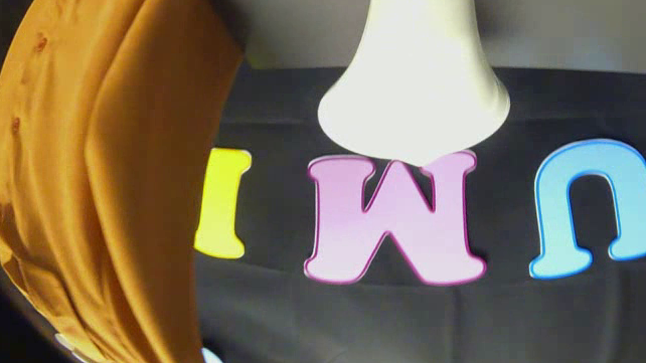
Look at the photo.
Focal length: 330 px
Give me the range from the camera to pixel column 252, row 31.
about 11.3 inches

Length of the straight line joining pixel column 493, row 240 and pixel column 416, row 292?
about 7.8 inches

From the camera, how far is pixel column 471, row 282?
about 23.4 inches

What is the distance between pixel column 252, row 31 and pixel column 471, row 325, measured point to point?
about 27.0 inches

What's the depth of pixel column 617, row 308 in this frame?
about 17.8 inches

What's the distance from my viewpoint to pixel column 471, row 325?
about 22.7 inches

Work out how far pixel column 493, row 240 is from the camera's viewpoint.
about 23.4 inches

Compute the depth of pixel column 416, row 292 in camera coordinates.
about 24.7 inches

